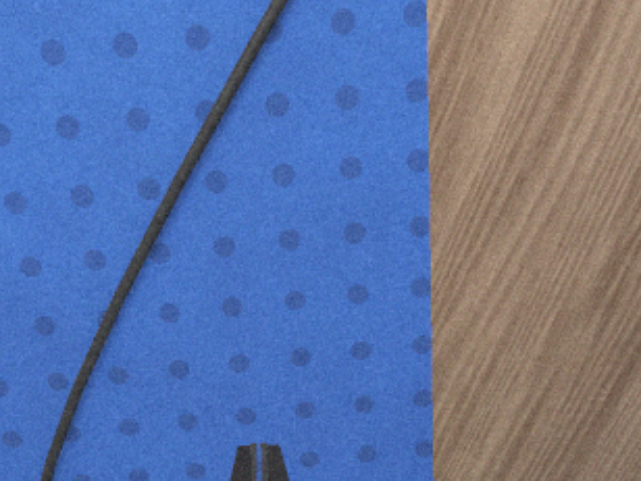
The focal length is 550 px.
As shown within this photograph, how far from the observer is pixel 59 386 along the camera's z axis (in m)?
0.235

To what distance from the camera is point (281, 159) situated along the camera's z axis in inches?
8.70

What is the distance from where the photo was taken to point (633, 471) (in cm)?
28.4

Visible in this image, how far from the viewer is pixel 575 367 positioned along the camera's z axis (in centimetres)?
26.4

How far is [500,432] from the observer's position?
26.9 cm

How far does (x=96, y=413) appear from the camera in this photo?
0.790 ft

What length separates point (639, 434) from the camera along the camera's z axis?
0.913 feet

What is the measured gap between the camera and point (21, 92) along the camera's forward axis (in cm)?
20.1
